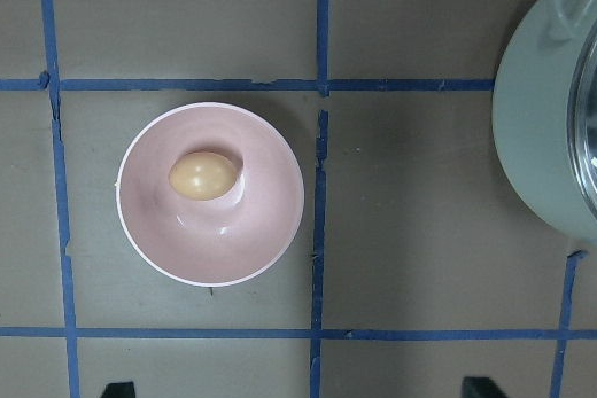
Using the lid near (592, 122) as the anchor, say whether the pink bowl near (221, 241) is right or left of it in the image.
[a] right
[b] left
[b]
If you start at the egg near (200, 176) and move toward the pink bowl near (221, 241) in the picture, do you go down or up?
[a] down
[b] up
[a]
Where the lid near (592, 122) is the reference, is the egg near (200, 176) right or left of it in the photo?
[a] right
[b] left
[b]
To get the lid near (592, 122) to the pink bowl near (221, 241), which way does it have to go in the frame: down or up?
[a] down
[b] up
[a]
